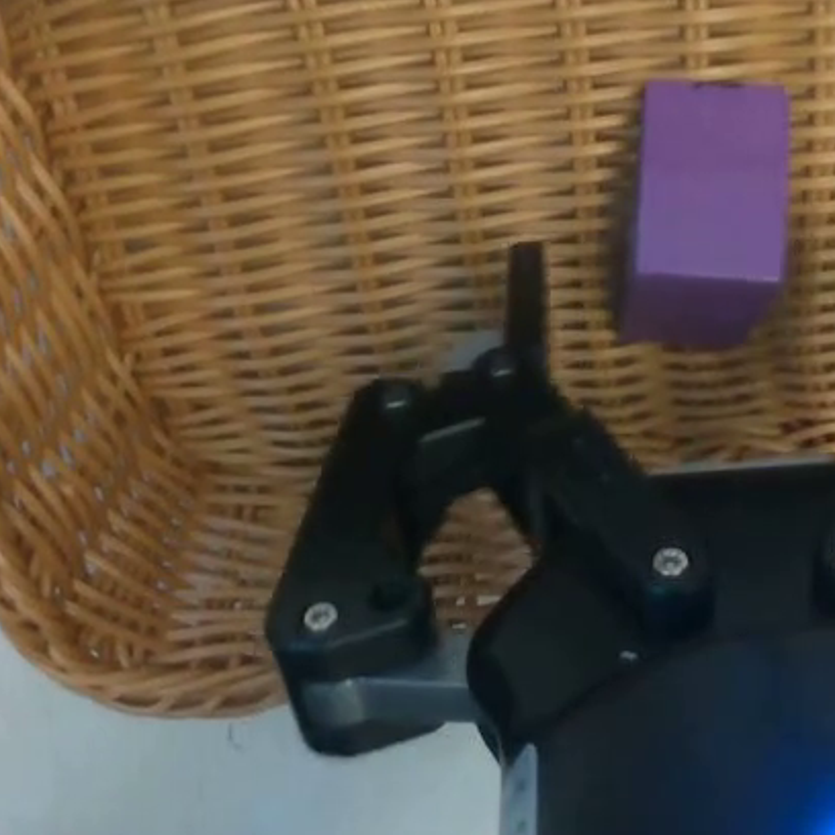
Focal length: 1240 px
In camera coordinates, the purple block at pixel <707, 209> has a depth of 10.0 in.
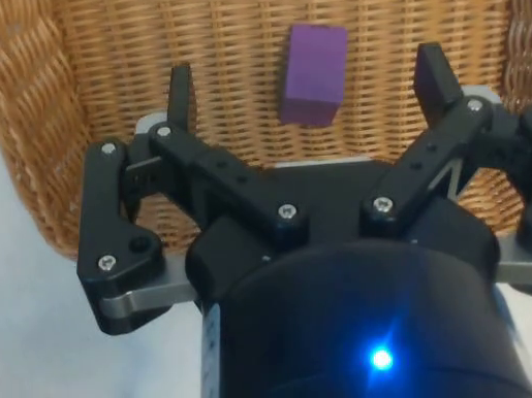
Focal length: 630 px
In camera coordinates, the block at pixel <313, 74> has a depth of 13.1 in.
